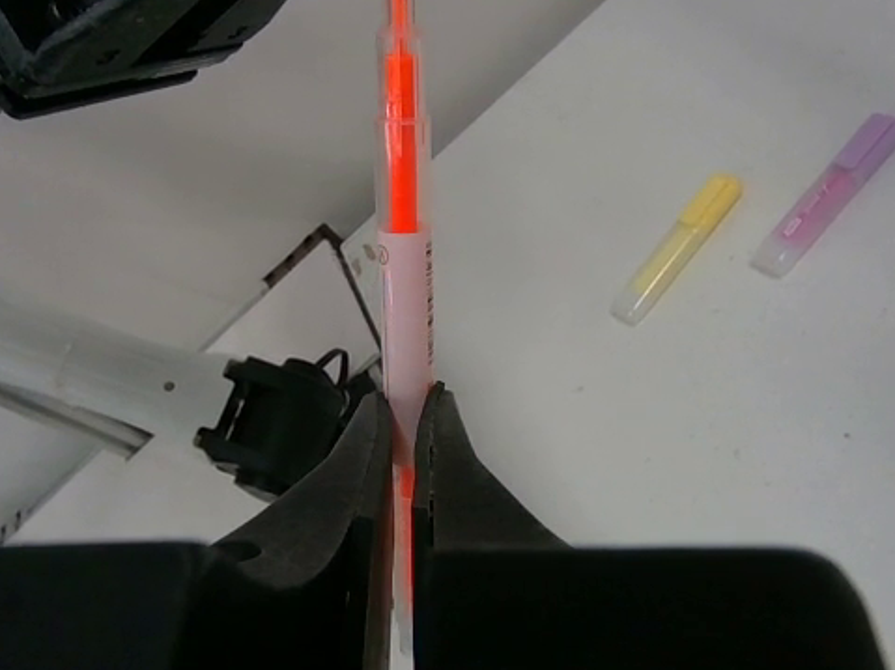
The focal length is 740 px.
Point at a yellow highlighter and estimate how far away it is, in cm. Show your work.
Pixel: (679, 245)
Opposite edges: (618, 318), (735, 175)
Apparent size = sqrt((735 - 618)**2 + (318 - 175)**2) = 185 px
True size ~ 12.2 cm
Distance from the camera = focal length * true size / apparent size = 740 * 12.2 / 185 = 48.8 cm
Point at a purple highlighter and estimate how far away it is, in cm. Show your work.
Pixel: (832, 193)
Opposite edges: (765, 271), (894, 118)
Apparent size = sqrt((894 - 765)**2 + (271 - 118)**2) = 200 px
True size ~ 11.5 cm
Distance from the camera = focal length * true size / apparent size = 740 * 11.5 / 200 = 42.5 cm
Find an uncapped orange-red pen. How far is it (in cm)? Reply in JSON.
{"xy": [398, 217], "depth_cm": 12.8}
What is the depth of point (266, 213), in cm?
75.6
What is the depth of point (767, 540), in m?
0.375
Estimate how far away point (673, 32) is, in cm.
60.9
